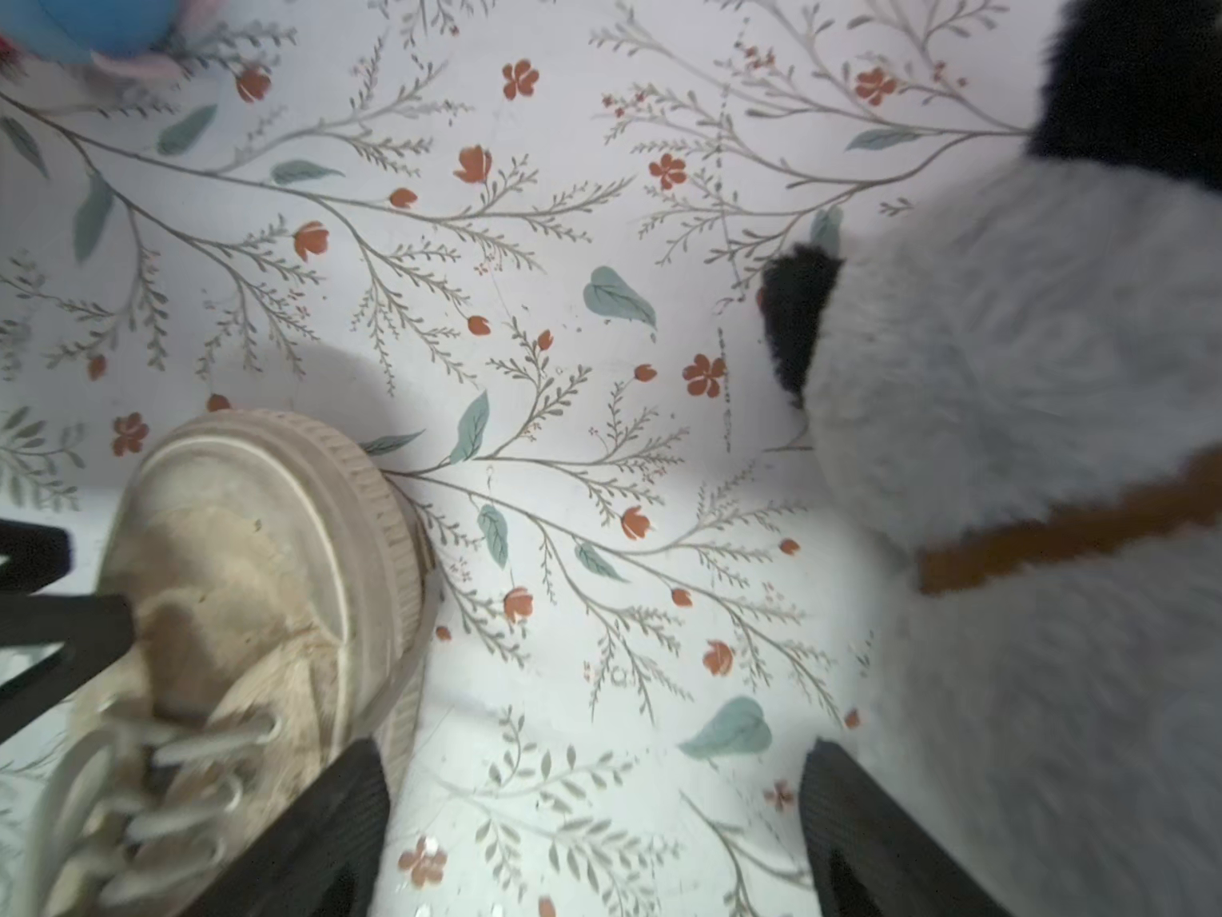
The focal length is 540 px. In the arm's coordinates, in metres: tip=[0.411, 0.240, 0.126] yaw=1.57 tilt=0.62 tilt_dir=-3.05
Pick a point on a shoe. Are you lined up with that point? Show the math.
Shoe: pixel (262, 551)
Going straight down, the gripper lands at: (614, 662)
Offset right in the picture ≈ -0.106 m
Offset up in the picture ≈ 0.037 m
Picture right, in the arm's axes = (cos(yaw), sin(yaw)) = (cos(1.57), sin(1.57)) = (0.001, 1.000)
Picture up, in the arm's axes = (-sin(yaw), cos(yaw)) = (-1.000, 0.001)
Move = offset right × picture right + offset up × picture up = -0.106 × (0.001, 1.000) + 0.037 × (-1.000, 0.001) = (-0.037, -0.106) m
New position = tip + move = (0.411, 0.240) + (-0.037, -0.106) = (0.374, 0.134) m
Length of the move = √((-0.037)² + (-0.106)²) = 0.112 m
Lined up (within 0.02 m)? 0.112 ≥ 0.02, so no
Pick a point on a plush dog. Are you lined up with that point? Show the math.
Plush dog: pixel (1040, 361)
Going straight down, the gripper lands at: (614, 662)
Offset right in the picture ≈ 0.095 m
Offset up in the picture ≈ 0.076 m
Picture right, in the arm's axes = (cos(yaw), sin(yaw)) = (cos(1.57), sin(1.57)) = (0.001, 1.000)
Picture up, in the arm's axes = (-sin(yaw), cos(yaw)) = (-1.000, 0.001)
Move = offset right × picture right + offset up × picture up = 0.095 × (0.001, 1.000) + 0.076 × (-1.000, 0.001) = (-0.076, 0.095) m
New position = tip + move = (0.411, 0.240) + (-0.076, 0.095) = (0.335, 0.335) m
Length of the move = √((-0.076)² + 0.095²) = 0.122 m
Lined up (within 0.02 m)? 0.122 ≥ 0.02, so no
